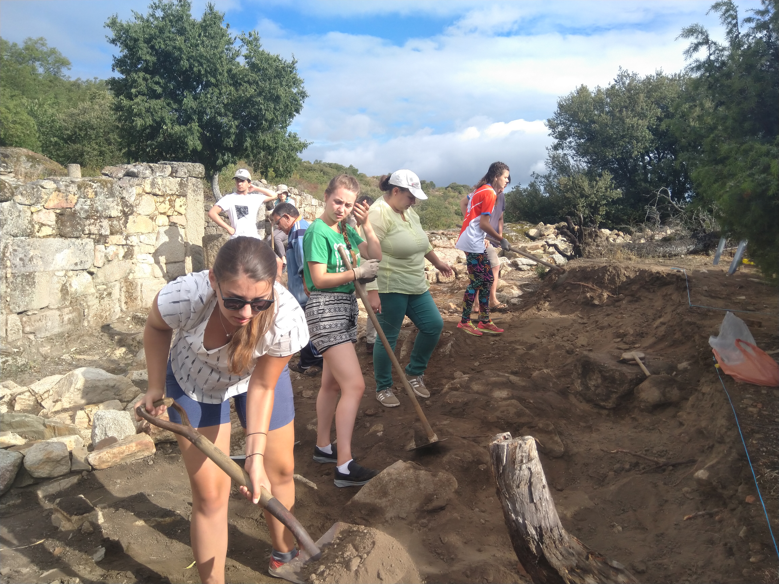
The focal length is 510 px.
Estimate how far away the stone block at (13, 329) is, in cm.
557.8
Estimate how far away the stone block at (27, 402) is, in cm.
480.1
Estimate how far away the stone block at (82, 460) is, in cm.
354.3
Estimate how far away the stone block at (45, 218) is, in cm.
596.5
